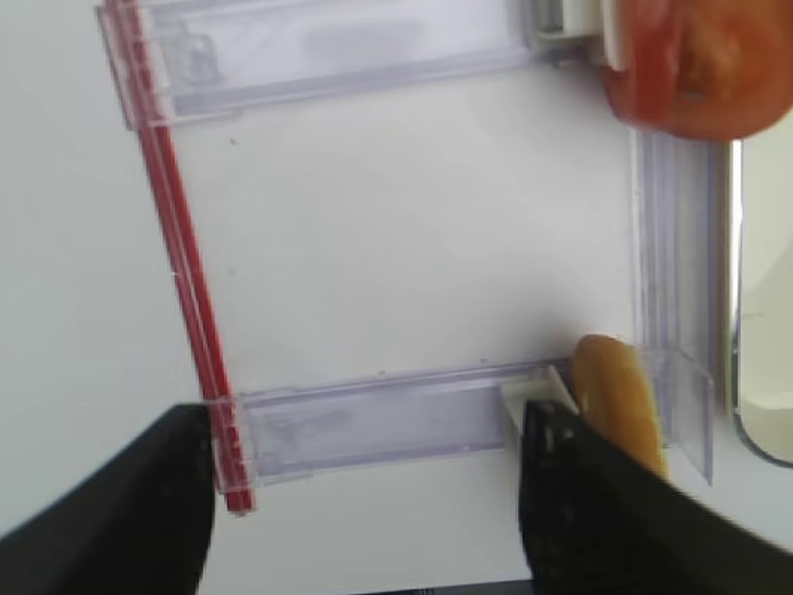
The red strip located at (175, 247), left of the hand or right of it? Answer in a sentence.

The side of the gripper that the red strip located at (175, 247) is on is the left.

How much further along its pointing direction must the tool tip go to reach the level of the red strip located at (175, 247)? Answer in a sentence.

The fingertips would draw level with the red strip located at (175, 247) after a forward move of 0.146 m.

